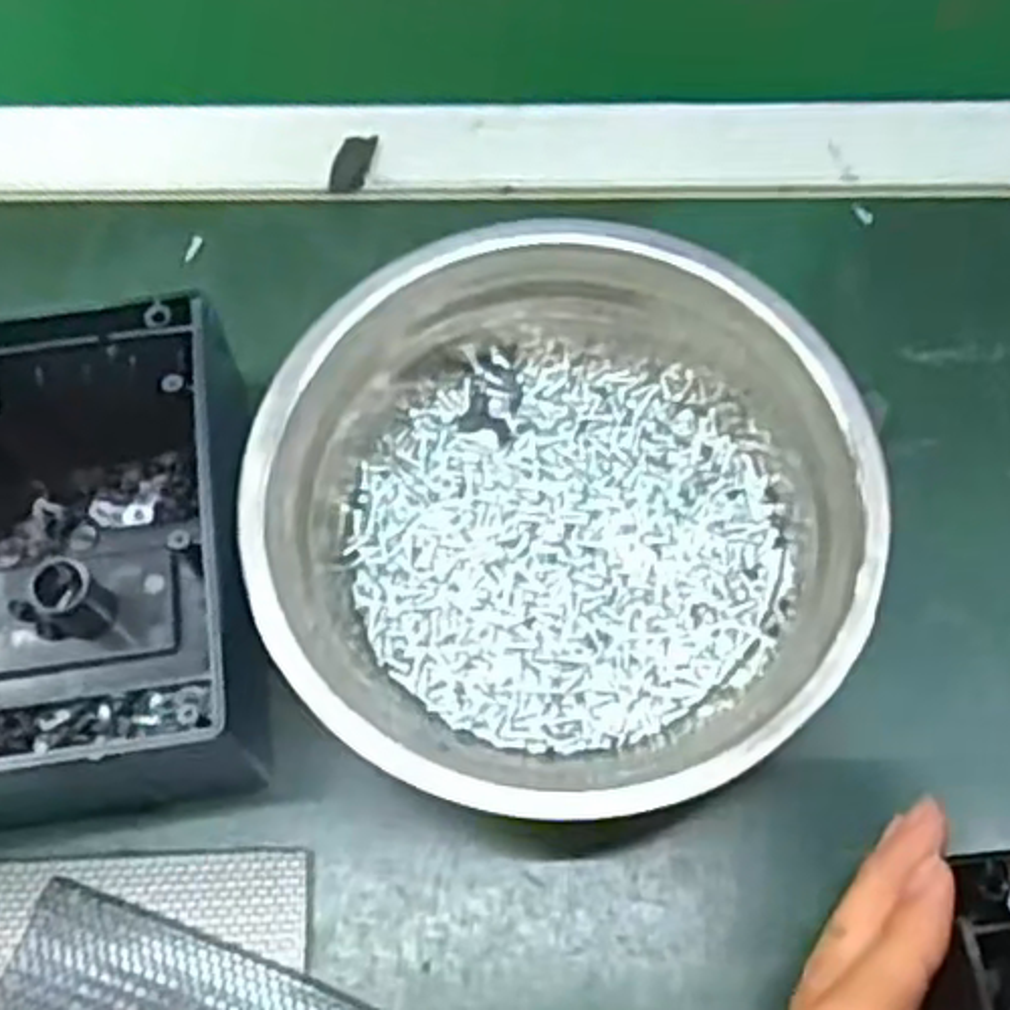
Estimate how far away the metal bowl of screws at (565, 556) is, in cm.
35.2
